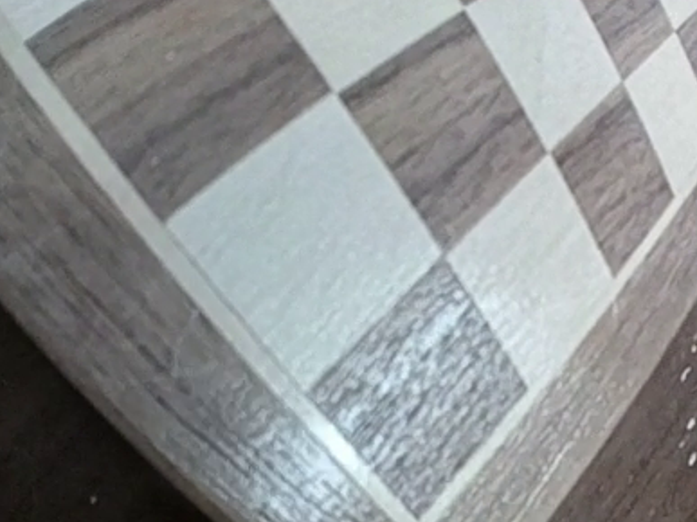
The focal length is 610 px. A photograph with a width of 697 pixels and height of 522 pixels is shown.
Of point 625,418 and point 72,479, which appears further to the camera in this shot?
point 625,418

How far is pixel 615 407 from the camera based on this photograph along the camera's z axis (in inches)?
4.45

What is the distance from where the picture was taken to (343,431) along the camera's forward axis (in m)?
0.085

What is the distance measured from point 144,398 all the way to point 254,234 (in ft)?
0.083

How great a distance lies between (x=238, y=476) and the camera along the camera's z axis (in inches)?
3.03

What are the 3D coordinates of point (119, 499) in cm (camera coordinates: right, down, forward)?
(-4.0, 3.9, 9.3)

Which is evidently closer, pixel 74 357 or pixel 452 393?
pixel 74 357

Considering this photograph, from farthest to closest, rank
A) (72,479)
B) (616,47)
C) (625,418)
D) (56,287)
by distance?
1. (625,418)
2. (616,47)
3. (72,479)
4. (56,287)

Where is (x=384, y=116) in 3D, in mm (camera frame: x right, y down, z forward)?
(5, -22, 89)

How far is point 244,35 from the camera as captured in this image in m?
0.079

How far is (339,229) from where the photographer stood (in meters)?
0.085

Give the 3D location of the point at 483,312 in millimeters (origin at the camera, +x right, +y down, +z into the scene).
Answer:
(22, 8, 97)

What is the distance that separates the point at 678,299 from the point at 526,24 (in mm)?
70

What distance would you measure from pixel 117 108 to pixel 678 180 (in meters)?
0.117

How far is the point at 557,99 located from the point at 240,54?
0.196ft

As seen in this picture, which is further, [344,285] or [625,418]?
[625,418]

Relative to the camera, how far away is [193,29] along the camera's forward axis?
0.247ft

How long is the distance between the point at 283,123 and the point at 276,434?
4.2 centimetres

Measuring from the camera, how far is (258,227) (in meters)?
0.079

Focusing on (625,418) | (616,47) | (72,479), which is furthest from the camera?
(625,418)

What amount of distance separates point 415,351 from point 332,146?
33 mm

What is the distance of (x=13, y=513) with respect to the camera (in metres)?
0.084

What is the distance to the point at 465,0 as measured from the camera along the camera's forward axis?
9.6 centimetres
